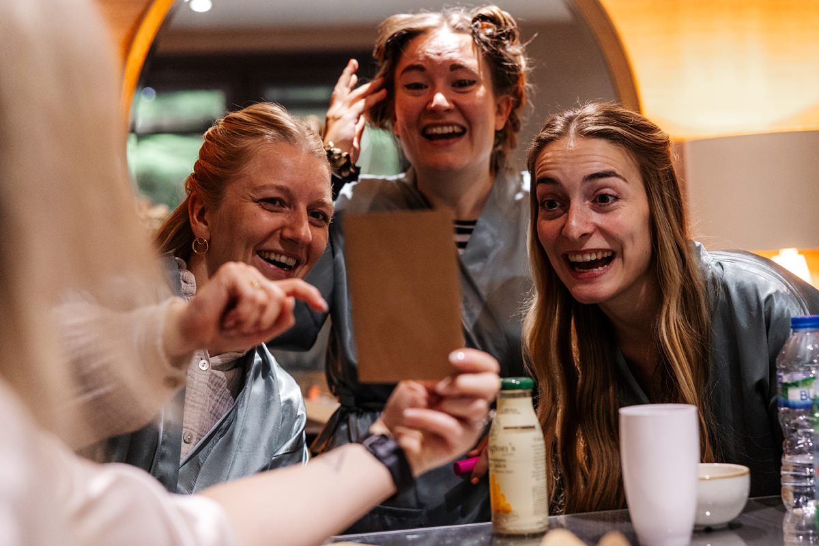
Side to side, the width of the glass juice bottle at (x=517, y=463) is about six centimetres.
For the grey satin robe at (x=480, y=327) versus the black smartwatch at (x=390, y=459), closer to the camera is the black smartwatch.
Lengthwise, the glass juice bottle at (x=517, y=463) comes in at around sixteen centimetres.
